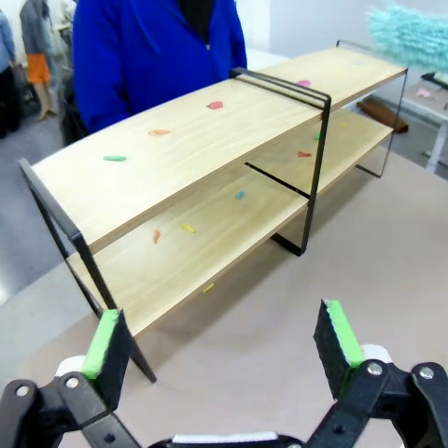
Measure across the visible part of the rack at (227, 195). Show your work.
Physical size ≈ 27.7 cm
Opposite edges: (200, 89), (265, 240)
Apparent size = sqrt((265 - 200)^2 + (240 - 89)^2) = 164 px
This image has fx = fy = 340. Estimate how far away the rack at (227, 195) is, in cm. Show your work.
Distance = focal length * physical size / apparent size = 340 * 27.7 / 164 = 57.4 cm
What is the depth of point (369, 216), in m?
0.80
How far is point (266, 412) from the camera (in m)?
0.49
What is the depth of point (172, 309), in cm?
46.6
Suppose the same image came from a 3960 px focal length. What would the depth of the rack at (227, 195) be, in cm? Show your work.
Distance = focal length * physical size / apparent size = 3960 * 27.7 / 164 = 668.9 cm
